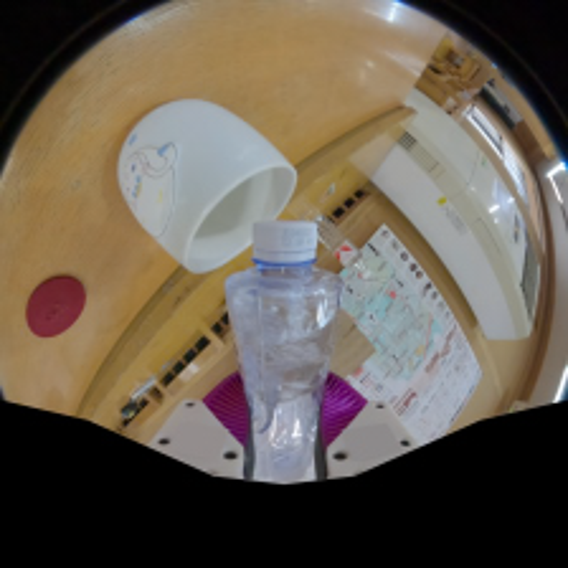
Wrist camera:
the printed sheet at (401, 338) compared to the white cup at (204, 183), nearer:
white cup
more distant of point (171, 290) / point (181, 366):
point (181, 366)
point (318, 140) camera depth (inches):
12
lens-to-point (206, 176) distance (inches):
3
depth to point (287, 183) (inches):
5
